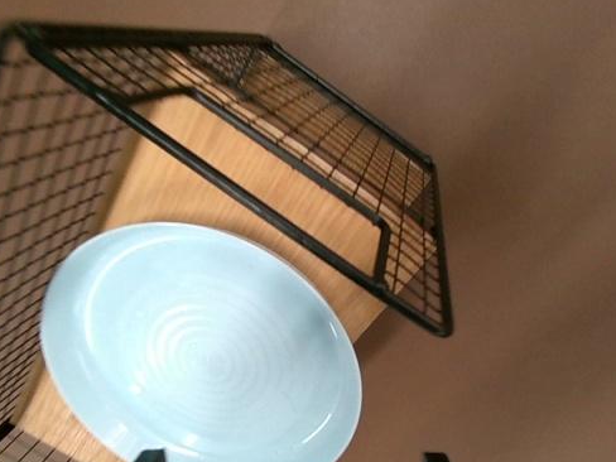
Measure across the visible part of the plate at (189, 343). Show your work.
Physical size ≈ 18.1 cm
Edges: (51, 284), (353, 431)
Size in pixels = √((353 - 51)² + (431 - 284)²) = 336 px
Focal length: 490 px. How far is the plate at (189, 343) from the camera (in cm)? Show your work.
Distance from the camera = focal length × physical size / size in pixels = 490 × 18.1 / 336 = 26.4 cm
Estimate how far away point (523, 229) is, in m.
0.385
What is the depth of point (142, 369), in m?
0.298
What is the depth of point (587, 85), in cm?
33.4
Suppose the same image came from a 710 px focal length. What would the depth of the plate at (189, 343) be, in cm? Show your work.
Distance from the camera = focal length × physical size / size in pixels = 710 × 18.1 / 336 = 38.2 cm
